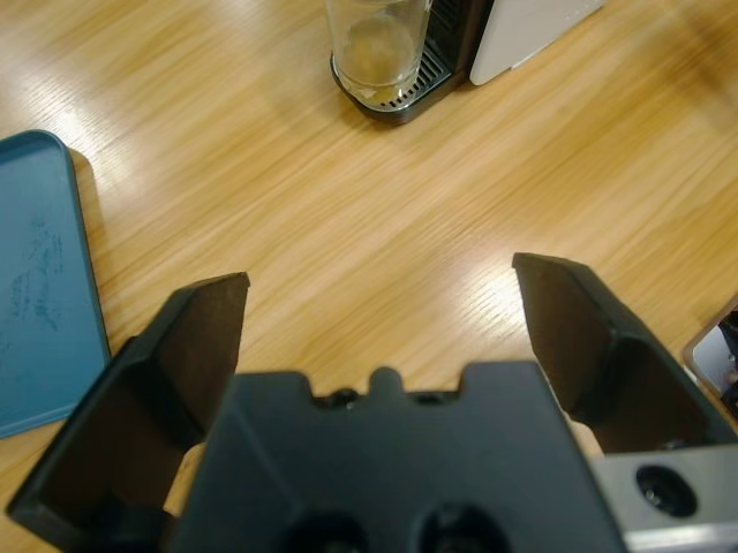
What's the depth to the blue tray at (42, 289)?
a: 56.7 cm
b: 26.5 cm
b

Depth check: is the point at (162, 181) in front of the little amber coffee at (371, 48) from the camera's point of view?
a: No
b: Yes
a

Ranking the point at (382, 76) and the point at (554, 198) by distance from the camera, which comes out farther?
a: the point at (554, 198)
b: the point at (382, 76)
a

